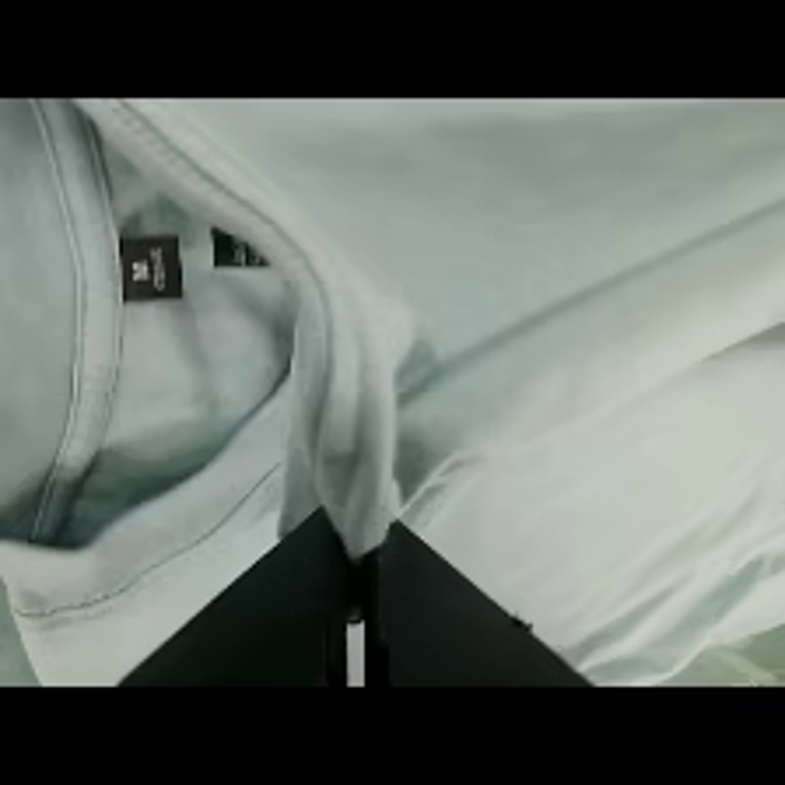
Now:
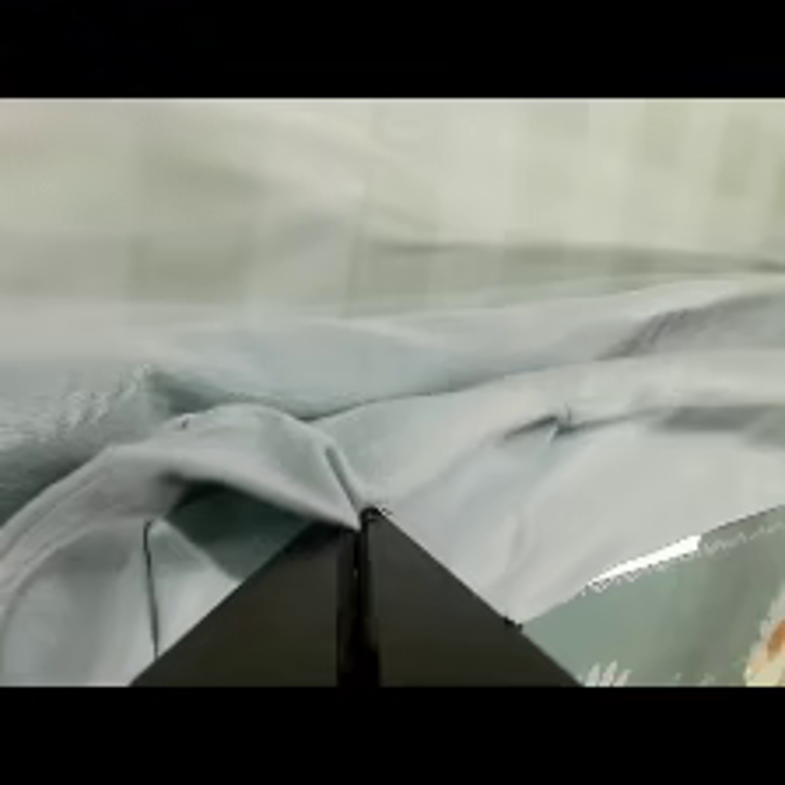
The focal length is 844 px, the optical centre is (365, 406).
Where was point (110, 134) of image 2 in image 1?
out of view
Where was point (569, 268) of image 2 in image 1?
out of view
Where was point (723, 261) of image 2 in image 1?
out of view
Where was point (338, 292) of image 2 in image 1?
out of view
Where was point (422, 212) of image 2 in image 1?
out of view
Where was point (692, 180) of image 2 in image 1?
out of view
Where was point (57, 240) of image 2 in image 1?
out of view
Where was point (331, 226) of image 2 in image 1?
out of view
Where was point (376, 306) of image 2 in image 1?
out of view
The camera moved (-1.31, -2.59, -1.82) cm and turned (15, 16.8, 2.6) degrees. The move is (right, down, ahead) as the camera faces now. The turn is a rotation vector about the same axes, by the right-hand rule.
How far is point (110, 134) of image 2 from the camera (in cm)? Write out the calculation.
Same point in image 1: out of view, so can't triangulate
Depth ≈ 21.3 cm
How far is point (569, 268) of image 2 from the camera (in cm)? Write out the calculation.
Same point in image 1: out of view, so can't triangulate
Depth ≈ 35.5 cm
